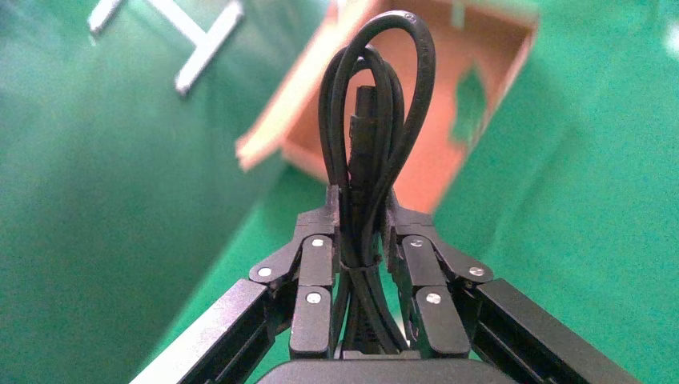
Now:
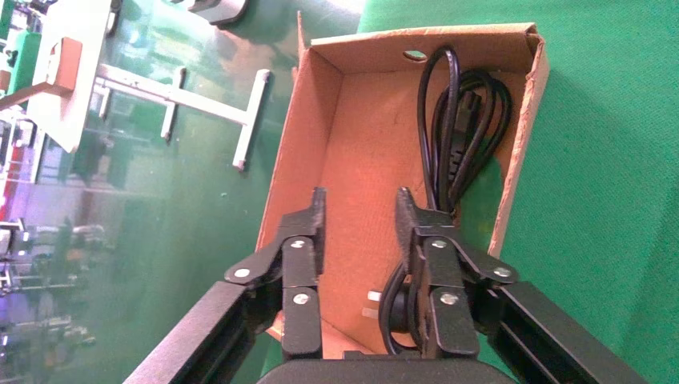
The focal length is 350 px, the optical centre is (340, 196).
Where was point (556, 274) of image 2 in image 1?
[496, 173]
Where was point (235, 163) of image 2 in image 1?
[177, 86]
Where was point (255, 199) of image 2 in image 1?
[188, 127]
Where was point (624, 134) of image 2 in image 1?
[552, 104]
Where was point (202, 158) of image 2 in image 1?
[136, 68]
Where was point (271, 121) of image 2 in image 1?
[234, 62]
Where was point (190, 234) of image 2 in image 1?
[95, 141]
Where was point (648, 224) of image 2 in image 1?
[550, 153]
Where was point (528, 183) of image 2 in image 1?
[494, 119]
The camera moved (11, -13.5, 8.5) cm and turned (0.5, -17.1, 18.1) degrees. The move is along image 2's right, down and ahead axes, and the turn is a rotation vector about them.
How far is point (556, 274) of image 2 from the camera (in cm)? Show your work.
Same point in image 1: (496, 173)
Lens distortion: small
Corrected for the turn = (496, 173) rotated by (-0.5, 17.1, -18.1) degrees = (624, 96)
Shift in y = 96 − 274 = -178 px
Pixels from centre = 96 − 196 = -100 px
Depth = (focal length × move down − pixels from centre × move ahead) / shift = (350 × (-13.5) − (-100) × 8.5) / (-178) = (-4725 − (-850)) / (-178) = -3875 / (-178) = 21.8 cm
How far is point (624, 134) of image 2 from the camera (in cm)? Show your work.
Same point in image 1: (552, 104)
Lens distortion: small
Corrected for the turn = (552, 104) rotated by (-0.5, 17.1, -18.1) degrees = (674, -12)
Shift in y = -12 − 134 = -146 px
Pixels from centre = -12 − 196 = -208 px
Depth = (focal length × move down − pixels from centre × move ahead) / shift = (350 × (-13.5) − (-208) × 8.5) / (-146) = (-4725 − (-1768)) / (-146) = -2957 / (-146) = 20.3 cm
